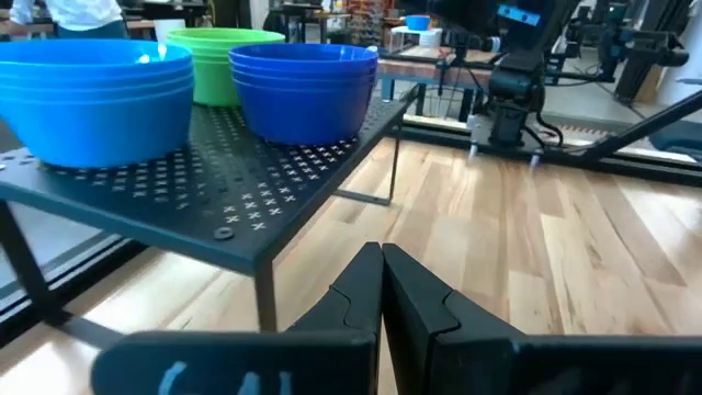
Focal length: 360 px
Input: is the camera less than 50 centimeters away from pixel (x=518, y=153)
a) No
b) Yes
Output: a
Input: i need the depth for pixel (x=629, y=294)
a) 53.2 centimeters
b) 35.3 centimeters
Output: b
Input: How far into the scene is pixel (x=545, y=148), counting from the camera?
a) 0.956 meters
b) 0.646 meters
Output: b
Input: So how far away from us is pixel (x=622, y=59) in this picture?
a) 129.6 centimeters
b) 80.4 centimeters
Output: a
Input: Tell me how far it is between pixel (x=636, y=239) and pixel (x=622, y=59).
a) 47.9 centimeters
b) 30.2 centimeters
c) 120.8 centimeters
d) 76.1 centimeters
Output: c
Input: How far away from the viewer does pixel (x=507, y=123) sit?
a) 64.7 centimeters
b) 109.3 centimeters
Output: a
